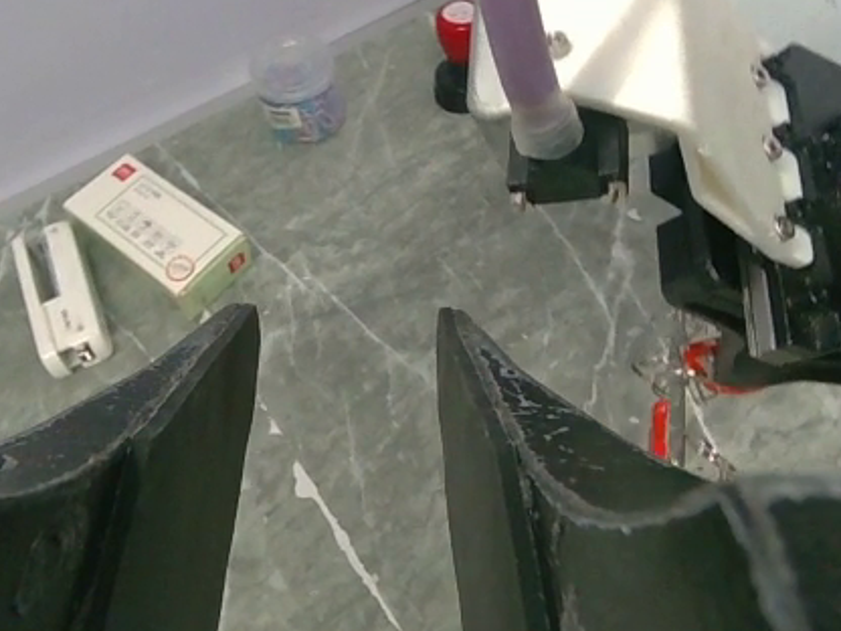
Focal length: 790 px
If you stood in front of the camera, facing it, which way, left or right, would you turn your head to look straight at the small box at (166,233)?
=> right
From which side should air be blown at the white stapler to move it toward the photo's middle, left or right?
=> left
